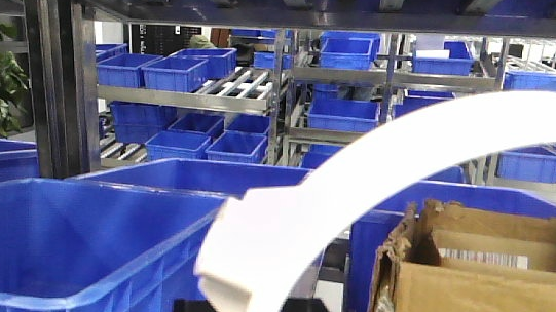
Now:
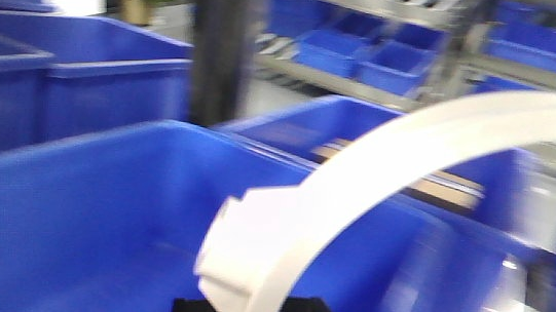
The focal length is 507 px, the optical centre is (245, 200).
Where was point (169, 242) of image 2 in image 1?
[42, 280]
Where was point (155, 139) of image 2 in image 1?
[16, 191]
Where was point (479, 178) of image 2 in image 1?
hidden
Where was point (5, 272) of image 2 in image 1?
out of view
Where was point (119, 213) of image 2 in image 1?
out of view
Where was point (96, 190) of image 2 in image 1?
out of view
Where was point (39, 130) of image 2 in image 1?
out of view
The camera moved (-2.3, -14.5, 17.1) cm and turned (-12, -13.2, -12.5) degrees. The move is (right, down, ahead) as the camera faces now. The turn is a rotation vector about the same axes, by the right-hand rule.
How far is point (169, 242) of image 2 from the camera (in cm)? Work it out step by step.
Same point in image 1: (42, 280)
Lens distortion: small
With the camera's turn undone = (42, 280) rotated by (12, 13.2, 12.5) degrees = (168, 141)
Disparity in y = 141 - 242 = -101 px
Pixels from centre = 141 - 200 = -59 px
Depth = (focal length * move down - pixels from centre * move ahead) / disparity = (507 * (-14.5) - (-59) * 17.1) / (-101) = (-7351.5 - (-1008.9)) / (-101) = -6342.6 / (-101) = 62.8 cm
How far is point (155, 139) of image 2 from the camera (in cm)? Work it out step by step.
Same point in image 1: (16, 191)
Lens distortion: small
With the camera's turn undone = (16, 191) rotated by (12, 13.2, 12.5) degrees = (158, 52)
Disparity in y = 52 - 139 = -87 px
Pixels from centre = 52 - 200 = -148 px
Depth = (focal length * move down - pixels from centre * move ahead) / disparity = (507 * (-14.5) - (-148) * 17.1) / (-87) = (-7351.5 - (-2530.8)) / (-87) = -4820.7 / (-87) = 55.4 cm
